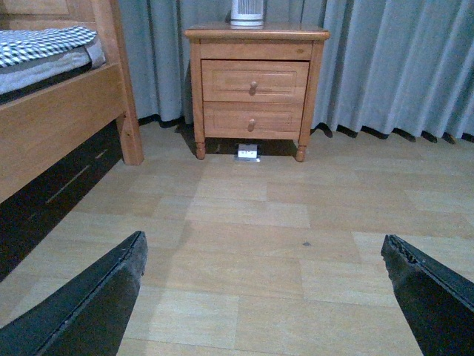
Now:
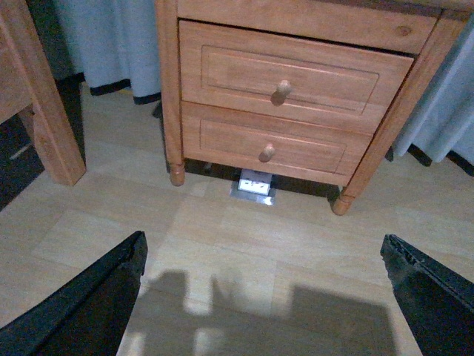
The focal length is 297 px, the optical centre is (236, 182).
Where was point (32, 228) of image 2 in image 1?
hidden
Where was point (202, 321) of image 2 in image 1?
out of view
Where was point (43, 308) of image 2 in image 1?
on the gripper
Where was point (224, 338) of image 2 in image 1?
out of view
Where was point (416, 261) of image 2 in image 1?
on the gripper
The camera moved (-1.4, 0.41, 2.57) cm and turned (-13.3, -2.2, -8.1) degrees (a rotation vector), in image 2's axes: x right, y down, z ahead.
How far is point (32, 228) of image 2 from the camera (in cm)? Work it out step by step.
Match in image 1: hidden, so can't triangulate
Estimated depth: about 64.6 cm
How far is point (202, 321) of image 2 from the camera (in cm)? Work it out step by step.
Match in image 1: out of view, so can't triangulate
Estimated depth: about 55.1 cm
